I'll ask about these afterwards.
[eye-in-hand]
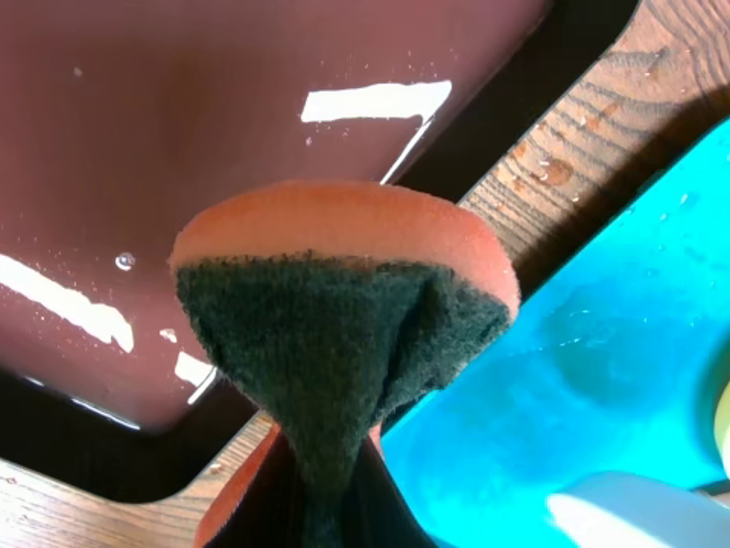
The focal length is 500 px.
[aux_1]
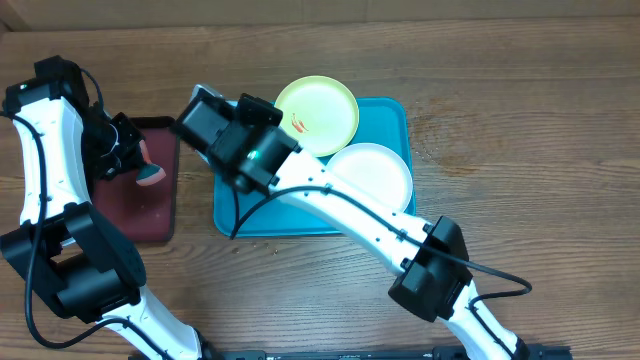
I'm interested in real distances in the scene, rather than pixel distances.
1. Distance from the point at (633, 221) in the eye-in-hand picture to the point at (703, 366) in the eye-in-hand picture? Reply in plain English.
My estimate is 11.8 cm.
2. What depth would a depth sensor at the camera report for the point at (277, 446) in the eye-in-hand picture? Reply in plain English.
Somewhere near 8.0 cm.
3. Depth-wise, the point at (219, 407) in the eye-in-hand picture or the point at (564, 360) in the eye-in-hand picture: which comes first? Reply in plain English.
The point at (219, 407) in the eye-in-hand picture is closer.
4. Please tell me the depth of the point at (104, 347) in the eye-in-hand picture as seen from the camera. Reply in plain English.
Roughly 20.3 cm from the viewpoint.
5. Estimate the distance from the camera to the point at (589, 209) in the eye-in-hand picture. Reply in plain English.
The point at (589, 209) in the eye-in-hand picture sits about 23.3 cm away.
